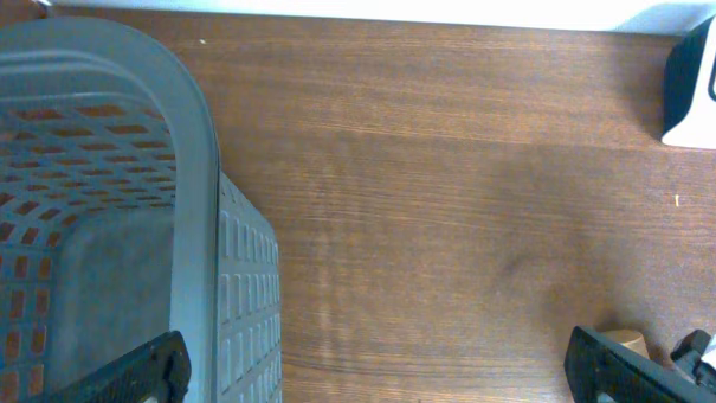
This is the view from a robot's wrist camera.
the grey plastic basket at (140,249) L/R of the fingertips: Left.
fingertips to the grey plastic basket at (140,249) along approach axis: 12 inches.
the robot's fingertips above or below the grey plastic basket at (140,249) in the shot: Below.
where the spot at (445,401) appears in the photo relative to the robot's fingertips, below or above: Below.
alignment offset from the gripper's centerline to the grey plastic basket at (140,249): 11 inches to the left, 6 inches down.
